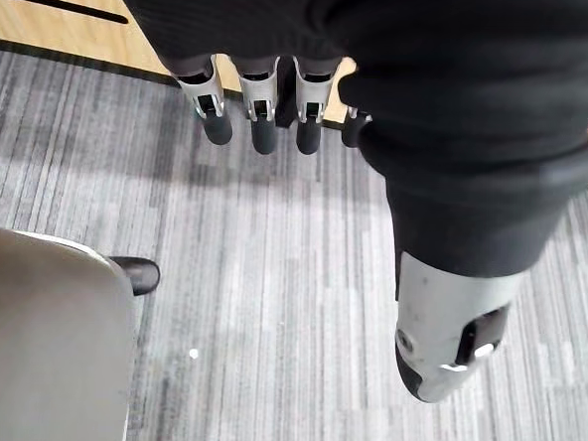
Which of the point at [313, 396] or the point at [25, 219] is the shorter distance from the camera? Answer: the point at [25, 219]
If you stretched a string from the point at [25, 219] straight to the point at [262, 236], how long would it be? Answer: 41.9 centimeters
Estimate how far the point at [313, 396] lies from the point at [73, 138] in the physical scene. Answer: 68.9 centimeters
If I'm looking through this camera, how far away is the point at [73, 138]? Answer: 57.2 centimeters
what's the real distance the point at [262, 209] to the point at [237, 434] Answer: 43.5 centimeters
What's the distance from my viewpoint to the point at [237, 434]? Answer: 55.1 centimeters
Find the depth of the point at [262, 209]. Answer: 66.0 centimeters
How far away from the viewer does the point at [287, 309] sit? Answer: 62.8 centimeters
